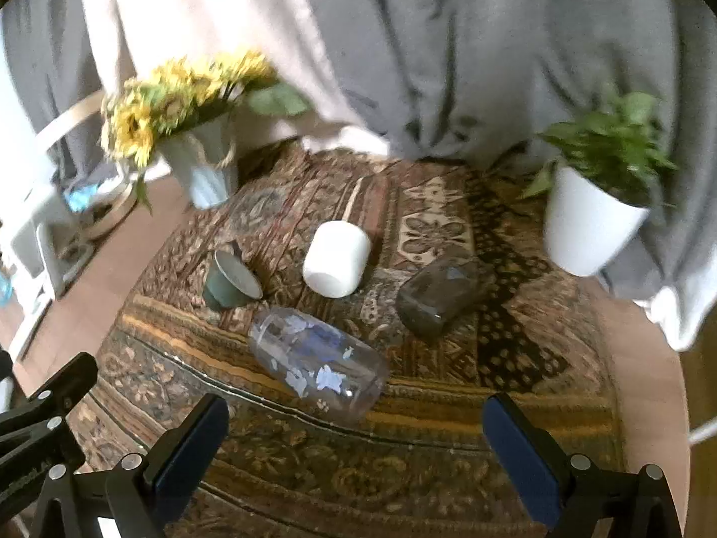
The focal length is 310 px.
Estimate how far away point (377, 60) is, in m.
0.332
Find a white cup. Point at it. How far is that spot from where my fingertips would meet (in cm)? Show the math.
Where the fingertips would meet: at (357, 390), depth ≈ 12.9 cm
White cup: at (336, 257), depth ≈ 32.1 cm
Ahead = object depth − fingertip depth = 32.1 − 12.9 = 19.2 cm
Right of the fingertips ≈ -2.0 cm
Down from the fingertips ≈ -8.7 cm
Total distance = √(ahead² + right² + down²) = √(19.2² + (-2.0)² + (-8.7)²) = 21.2 cm
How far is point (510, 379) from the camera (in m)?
0.285
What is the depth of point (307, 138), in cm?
52.3
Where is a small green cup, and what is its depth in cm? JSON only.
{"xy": [230, 281], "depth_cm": 30.6}
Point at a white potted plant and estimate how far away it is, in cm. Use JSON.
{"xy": [591, 223], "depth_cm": 28.5}
